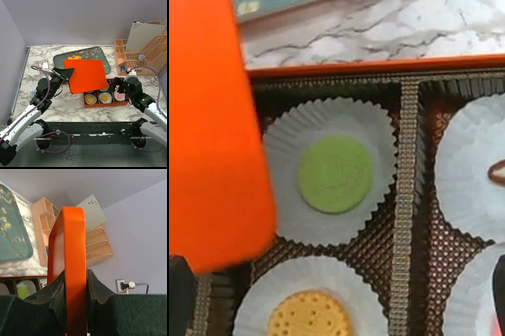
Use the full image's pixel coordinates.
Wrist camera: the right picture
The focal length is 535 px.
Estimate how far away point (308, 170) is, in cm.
30.7
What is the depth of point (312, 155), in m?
0.307
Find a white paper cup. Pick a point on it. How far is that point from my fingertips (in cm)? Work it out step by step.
Where the fingertips would meet: at (337, 269), depth ≈ 14.9 cm
White paper cup: at (293, 217), depth ≈ 30.6 cm
Ahead = object depth − fingertip depth = 30.6 − 14.9 = 15.7 cm
Right of the fingertips ≈ -3.1 cm
Down from the fingertips ≈ -1.0 cm
Distance = √(ahead² + right² + down²) = √(15.7² + (-3.1)² + (-1.0)²) = 16.0 cm
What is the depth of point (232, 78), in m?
0.193
